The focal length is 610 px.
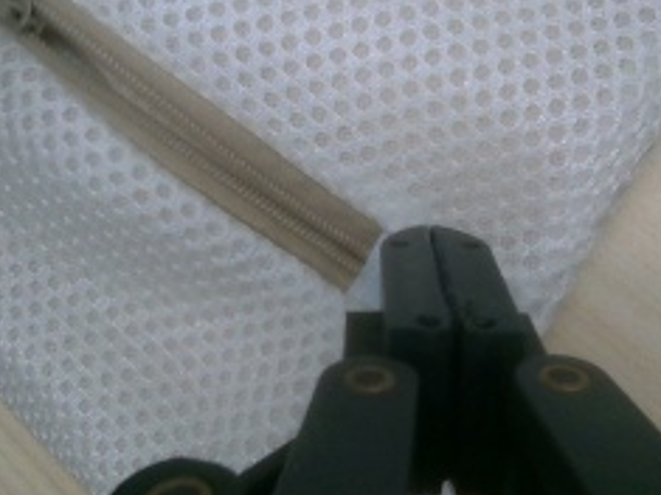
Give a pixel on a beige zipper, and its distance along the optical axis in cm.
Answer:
(187, 136), 11.9 cm

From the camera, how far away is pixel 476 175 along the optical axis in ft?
0.339

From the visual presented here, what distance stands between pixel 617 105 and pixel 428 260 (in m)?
0.049

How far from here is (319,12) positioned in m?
0.117

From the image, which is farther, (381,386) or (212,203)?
(212,203)

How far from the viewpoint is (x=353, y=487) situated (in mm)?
52

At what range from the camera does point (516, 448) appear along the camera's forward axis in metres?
0.065

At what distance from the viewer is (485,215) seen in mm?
102

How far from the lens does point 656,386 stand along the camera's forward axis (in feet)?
0.337

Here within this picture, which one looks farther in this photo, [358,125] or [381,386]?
[358,125]

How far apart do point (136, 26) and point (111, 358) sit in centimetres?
6.6

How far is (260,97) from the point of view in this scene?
0.385 ft

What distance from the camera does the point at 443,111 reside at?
0.360 ft

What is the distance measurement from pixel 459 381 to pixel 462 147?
0.050 meters

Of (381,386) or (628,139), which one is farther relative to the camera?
(628,139)

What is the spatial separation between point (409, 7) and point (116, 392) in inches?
3.64

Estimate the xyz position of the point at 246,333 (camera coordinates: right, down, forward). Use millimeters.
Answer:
(-16, 16, 117)

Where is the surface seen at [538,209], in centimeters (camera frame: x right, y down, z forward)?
(3.7, -0.7, 10.6)
